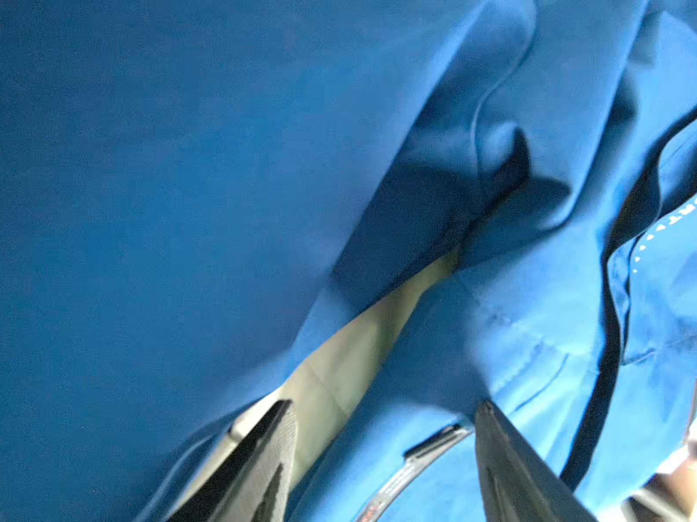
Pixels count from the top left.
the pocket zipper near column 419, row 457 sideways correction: right 1.3 centimeters
